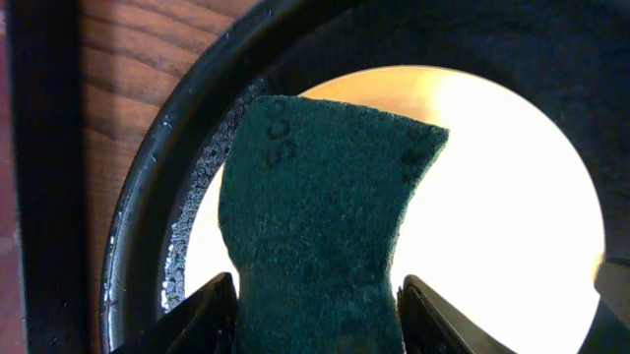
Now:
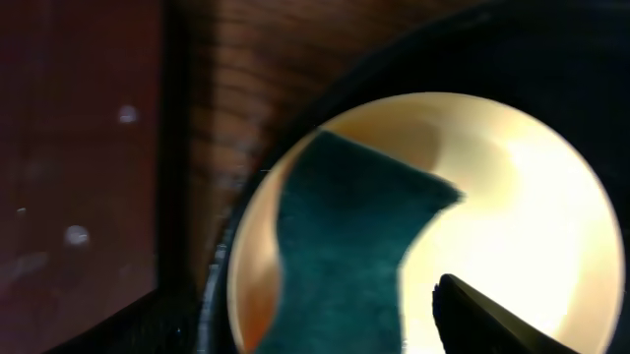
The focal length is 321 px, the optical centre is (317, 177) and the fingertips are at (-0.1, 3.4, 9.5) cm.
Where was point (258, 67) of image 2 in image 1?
[164, 3]
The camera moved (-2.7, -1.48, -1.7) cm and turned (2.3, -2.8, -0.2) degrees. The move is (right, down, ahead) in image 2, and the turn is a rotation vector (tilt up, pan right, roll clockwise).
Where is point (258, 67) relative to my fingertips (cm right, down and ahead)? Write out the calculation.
Match in image 1: (164, 3)
Lens distortion: small
Corrected for the turn = (164, 3) rotated by (-2.3, 2.8, 0.2) degrees = (186, 22)
Disparity in x = 186 - 258 = -72 px
Pixels from centre = 186 - 317 = -131 px
Depth = (focal length * move right - pixels from centre * move ahead) / disparity = (321 * (-2.7) - (-131) * (-1.7)) / (-72) = (-866.7 - 222.7) / (-72) = -1089.4 / (-72) = 15.1 cm
Right of the camera = (x - centre x) * depth / focal length = (258 - 317) * 15.1 / 321 = -2.8 cm
Down from the camera = (y - centre y) * depth / focal length = (67 - 177) * 15.1 / 321 = -5.2 cm
Offset = (right, down, depth) - fingertips = (-2.8, -5.2, 15.1) - (-0.1, 3.4, 9.5) = (-2.7, -8.6, 5.6) cm
Would closing now pinch that exact spot? no
